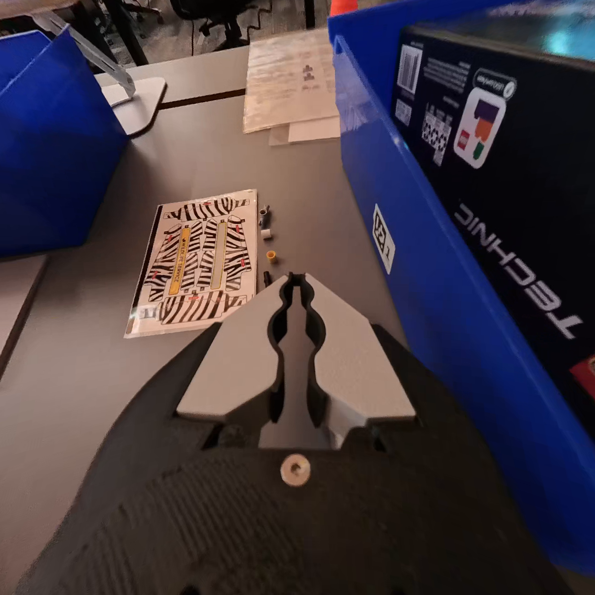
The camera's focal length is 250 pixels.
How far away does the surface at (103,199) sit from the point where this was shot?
That's 27.9 centimetres.
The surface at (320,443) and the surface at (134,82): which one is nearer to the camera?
It looks like the surface at (320,443) is nearer.
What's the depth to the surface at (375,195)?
It's roughly 16.0 centimetres from the lens.
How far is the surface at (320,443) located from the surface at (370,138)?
I'd say 17.5 centimetres.
